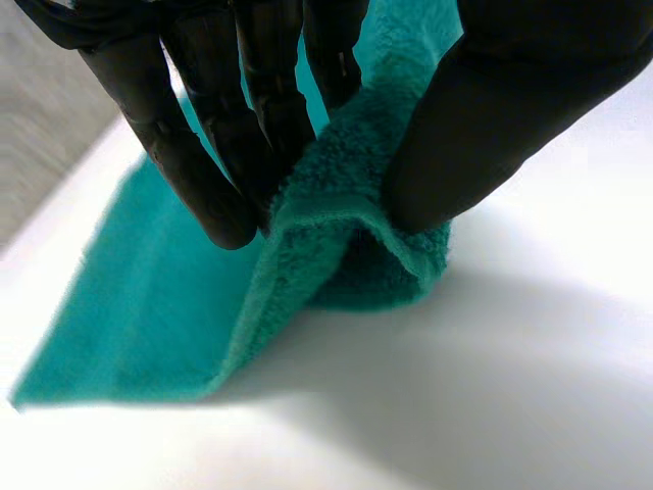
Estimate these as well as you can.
1. What depth would a depth sensor at the camera report for the spot at pixel <65, 59>?
[A] 2174 mm
[B] 884 mm
[C] 564 mm
[D] 1386 mm
[C]
2. From where this photo was taken, how far away is the spot at pixel <101, 241>?
[A] 145 mm
[B] 670 mm
[C] 311 mm
[C]
3. Which one's further back, the spot at pixel <51, 446> or the spot at pixel <154, 203>?
[A] the spot at pixel <154, 203>
[B] the spot at pixel <51, 446>
[A]
4. What's the distance from my viewpoint to the spot at pixel <74, 167>?
[A] 582 mm
[B] 305 mm
[C] 160 mm
[D] 84 mm
[A]
5. Next, the distance between the spot at pixel <74, 167> and the spot at pixel <59, 128>.
[A] 10 mm
[B] 32 mm
[C] 57 mm
[D] 17 mm
[C]
